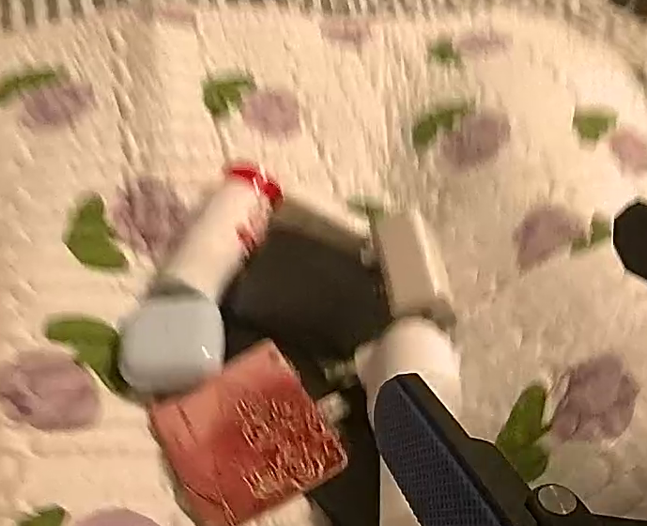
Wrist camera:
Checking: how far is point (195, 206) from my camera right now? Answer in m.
I'd estimate 0.308 metres.
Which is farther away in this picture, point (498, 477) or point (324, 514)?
The farther one is point (324, 514).
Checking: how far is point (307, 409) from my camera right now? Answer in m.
Close to 0.244 metres.
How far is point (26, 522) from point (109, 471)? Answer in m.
My estimate is 0.042 metres.
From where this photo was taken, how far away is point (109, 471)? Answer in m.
I'd say 0.222 metres.
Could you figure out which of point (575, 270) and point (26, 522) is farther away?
I think point (575, 270).
